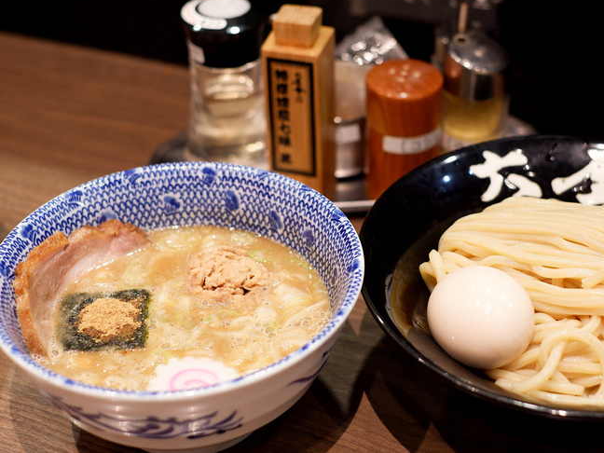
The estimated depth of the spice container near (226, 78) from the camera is 0.66 metres.
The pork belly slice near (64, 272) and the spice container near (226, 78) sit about 0.20 metres from each other.
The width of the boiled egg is 0.04 metres.
